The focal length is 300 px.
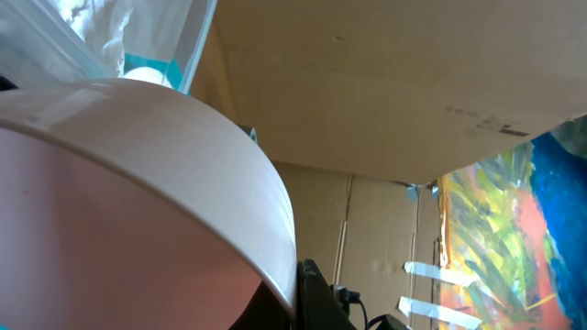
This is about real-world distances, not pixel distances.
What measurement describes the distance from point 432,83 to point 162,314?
62.8cm

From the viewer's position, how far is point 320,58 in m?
0.591

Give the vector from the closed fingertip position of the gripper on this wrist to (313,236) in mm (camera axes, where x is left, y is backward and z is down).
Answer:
(-76, -1092, 249)

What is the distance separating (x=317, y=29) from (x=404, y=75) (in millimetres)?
203

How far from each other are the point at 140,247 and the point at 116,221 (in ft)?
0.052

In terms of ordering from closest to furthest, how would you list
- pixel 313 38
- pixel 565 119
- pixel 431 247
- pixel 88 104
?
1. pixel 88 104
2. pixel 313 38
3. pixel 565 119
4. pixel 431 247

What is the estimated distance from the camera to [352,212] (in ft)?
3.972

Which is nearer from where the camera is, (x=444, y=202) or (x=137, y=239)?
(x=137, y=239)

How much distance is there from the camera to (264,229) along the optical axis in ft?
0.243

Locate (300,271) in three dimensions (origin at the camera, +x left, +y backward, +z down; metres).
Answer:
(-0.002, -0.081, 0.029)

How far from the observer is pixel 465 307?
1.099m

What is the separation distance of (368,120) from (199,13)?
626mm

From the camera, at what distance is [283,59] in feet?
2.013

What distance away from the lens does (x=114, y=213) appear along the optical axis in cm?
13.1

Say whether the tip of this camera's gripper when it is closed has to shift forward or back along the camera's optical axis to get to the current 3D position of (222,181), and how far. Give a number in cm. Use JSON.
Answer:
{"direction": "back", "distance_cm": 2.4}

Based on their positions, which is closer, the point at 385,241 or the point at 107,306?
the point at 107,306

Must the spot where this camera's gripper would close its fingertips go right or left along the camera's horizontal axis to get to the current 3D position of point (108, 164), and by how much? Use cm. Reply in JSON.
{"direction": "left", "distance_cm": 3.5}

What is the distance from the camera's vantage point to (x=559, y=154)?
1226 mm

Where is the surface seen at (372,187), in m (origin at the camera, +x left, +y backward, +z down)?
(-0.325, -1.235, 0.090)

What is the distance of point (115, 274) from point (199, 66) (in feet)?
1.403

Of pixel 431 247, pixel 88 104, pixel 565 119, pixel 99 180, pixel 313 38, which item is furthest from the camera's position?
pixel 431 247

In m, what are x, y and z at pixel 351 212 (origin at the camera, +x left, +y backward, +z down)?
(-0.233, -1.211, 0.188)

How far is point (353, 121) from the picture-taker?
2.624 ft

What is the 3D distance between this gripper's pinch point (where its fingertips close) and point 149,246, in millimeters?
79

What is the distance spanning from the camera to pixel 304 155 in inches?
42.80

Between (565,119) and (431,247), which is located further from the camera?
(431,247)

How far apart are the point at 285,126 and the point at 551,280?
3.821ft
